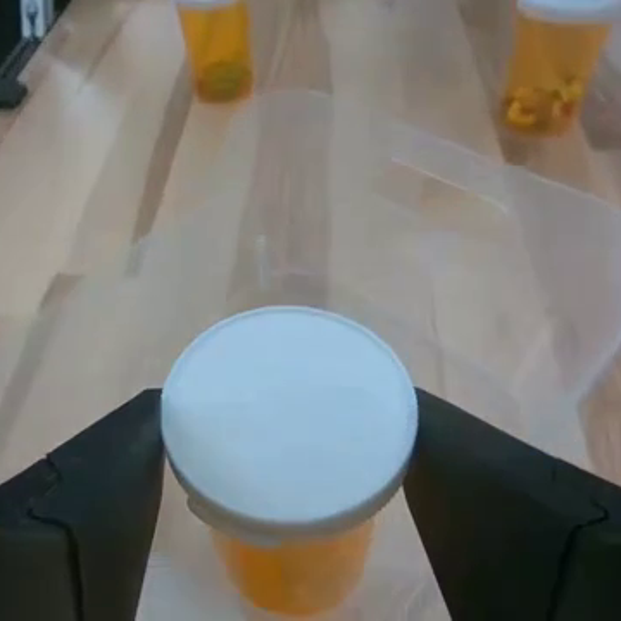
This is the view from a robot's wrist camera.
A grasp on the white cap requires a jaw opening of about 4.1 centimetres.
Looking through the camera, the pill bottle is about 9.0 centimetres away.
